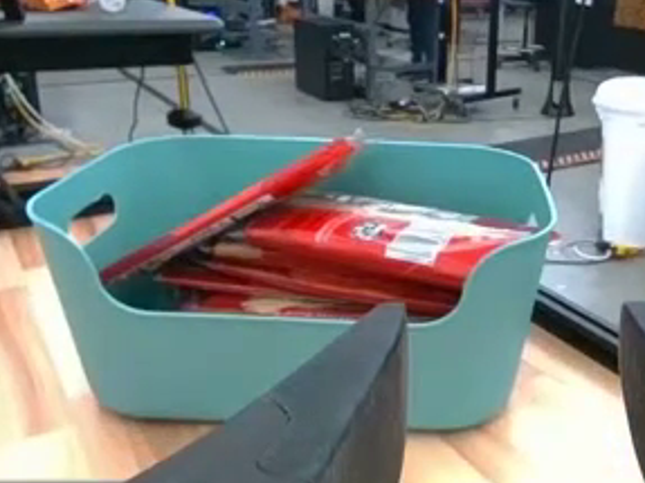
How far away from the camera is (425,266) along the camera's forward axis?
379 mm

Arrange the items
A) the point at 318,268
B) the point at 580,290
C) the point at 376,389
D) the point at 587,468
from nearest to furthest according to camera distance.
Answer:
the point at 376,389 < the point at 587,468 < the point at 318,268 < the point at 580,290

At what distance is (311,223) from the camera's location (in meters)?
0.423

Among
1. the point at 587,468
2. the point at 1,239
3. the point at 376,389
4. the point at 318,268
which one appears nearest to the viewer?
the point at 376,389

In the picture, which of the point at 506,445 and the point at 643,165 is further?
the point at 643,165

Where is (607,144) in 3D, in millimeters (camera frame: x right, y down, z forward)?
(1047, -353, 2531)

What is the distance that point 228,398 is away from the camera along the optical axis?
40.2 cm

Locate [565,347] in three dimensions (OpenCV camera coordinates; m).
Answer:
(0.165, 0.072, 0.479)

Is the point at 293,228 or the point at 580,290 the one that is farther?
the point at 580,290

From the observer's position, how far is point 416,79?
16.337 feet

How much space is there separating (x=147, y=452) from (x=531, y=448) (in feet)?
0.659

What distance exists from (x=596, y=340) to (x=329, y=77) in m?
4.663

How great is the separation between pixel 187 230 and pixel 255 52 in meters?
5.401

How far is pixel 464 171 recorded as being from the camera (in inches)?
19.49

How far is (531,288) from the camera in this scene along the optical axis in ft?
1.200

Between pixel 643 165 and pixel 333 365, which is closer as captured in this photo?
pixel 333 365

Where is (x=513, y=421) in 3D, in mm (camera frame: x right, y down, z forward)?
(109, 103, 406)

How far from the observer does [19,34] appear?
0.971 meters

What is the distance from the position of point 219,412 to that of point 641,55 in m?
5.435

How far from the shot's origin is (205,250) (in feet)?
1.453

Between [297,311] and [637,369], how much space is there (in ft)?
1.079

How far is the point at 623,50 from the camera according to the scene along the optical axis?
5.147m

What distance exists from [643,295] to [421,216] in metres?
2.094
